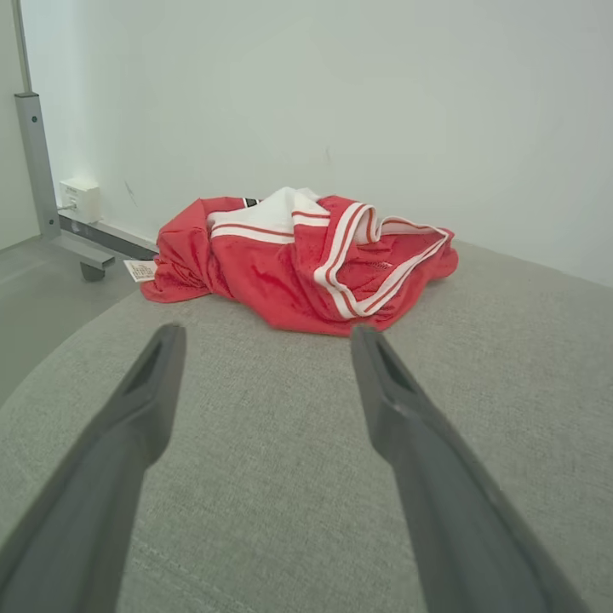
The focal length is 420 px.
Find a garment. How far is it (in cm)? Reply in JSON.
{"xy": [306, 255], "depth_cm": 32.4}
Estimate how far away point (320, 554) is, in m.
0.205
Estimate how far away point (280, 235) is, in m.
0.352
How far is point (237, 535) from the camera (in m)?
0.211
